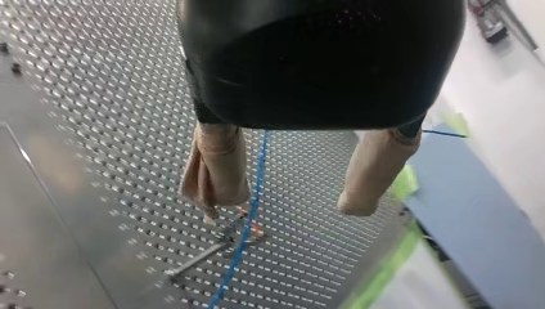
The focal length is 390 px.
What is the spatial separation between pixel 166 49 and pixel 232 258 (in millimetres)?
370

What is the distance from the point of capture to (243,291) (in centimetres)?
53.4

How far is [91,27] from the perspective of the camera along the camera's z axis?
57.9 cm

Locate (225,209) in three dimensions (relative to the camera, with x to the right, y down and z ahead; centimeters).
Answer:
(-7.7, 6.3, 58.2)

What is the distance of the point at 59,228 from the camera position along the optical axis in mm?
419

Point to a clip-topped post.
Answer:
(212, 247)

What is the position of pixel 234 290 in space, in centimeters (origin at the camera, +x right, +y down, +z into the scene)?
(-5.7, 16.6, 52.6)

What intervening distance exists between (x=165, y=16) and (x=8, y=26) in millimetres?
272

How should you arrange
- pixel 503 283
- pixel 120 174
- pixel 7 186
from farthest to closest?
pixel 503 283
pixel 120 174
pixel 7 186

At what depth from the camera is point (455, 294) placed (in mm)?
926

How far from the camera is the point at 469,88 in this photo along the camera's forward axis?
1.35 meters

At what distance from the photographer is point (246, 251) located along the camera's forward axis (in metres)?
0.57

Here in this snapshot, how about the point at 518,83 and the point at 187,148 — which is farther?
the point at 518,83

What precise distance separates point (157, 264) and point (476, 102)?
125.5 cm

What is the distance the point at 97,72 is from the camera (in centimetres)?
54.7

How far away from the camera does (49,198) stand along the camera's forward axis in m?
0.43

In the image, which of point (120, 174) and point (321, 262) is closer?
point (120, 174)

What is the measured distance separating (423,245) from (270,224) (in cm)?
48.2
